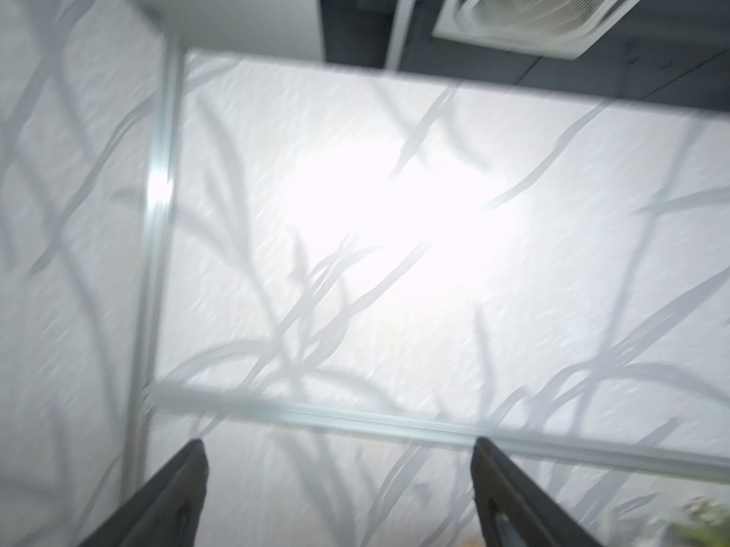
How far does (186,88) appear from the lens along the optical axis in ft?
1.65

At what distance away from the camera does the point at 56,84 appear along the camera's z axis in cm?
32.7

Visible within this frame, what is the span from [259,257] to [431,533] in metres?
0.56

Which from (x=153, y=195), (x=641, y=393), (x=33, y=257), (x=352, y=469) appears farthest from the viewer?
(x=641, y=393)

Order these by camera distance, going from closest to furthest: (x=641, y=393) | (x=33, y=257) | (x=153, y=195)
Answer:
(x=33, y=257)
(x=153, y=195)
(x=641, y=393)

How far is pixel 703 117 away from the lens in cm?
57.9

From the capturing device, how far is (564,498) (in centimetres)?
59.8

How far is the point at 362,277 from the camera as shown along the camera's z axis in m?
0.55

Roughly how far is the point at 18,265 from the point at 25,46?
210 millimetres

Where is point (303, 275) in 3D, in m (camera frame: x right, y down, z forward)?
(-0.108, 0.003, 0.537)

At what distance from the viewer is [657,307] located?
0.59 m

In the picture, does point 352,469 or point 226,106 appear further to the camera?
point 352,469

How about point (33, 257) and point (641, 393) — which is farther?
point (641, 393)

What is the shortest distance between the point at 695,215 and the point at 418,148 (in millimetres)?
488

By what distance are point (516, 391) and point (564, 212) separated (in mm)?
302

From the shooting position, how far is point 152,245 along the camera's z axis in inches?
19.40

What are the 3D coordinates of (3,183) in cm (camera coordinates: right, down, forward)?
(-35.9, -8.3, 28.2)

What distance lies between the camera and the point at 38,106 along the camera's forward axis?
0.31m

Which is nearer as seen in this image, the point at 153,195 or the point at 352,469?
the point at 153,195

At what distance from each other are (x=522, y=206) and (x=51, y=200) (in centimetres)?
67.1

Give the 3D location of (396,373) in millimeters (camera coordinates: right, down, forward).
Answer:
(53, 165, 560)

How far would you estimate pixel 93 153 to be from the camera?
1.268 ft

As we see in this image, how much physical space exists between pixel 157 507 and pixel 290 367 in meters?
0.49
